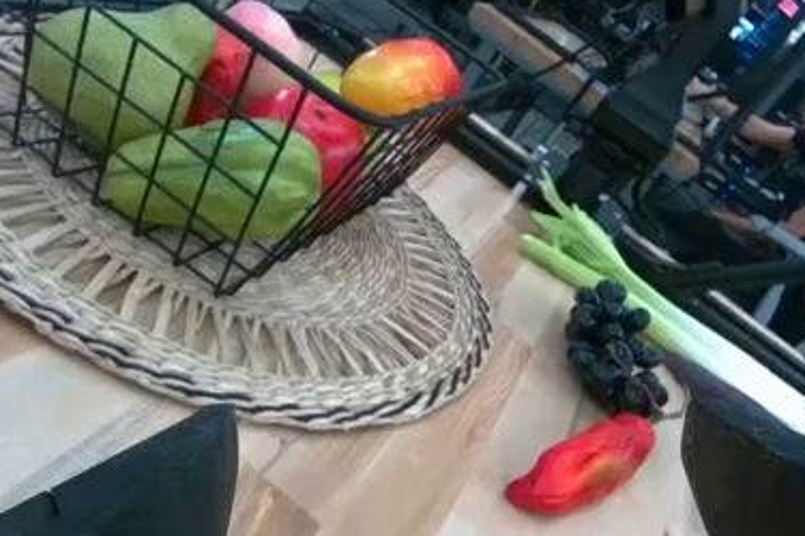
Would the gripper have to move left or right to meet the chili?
right
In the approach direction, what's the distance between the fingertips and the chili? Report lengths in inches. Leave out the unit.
8.5
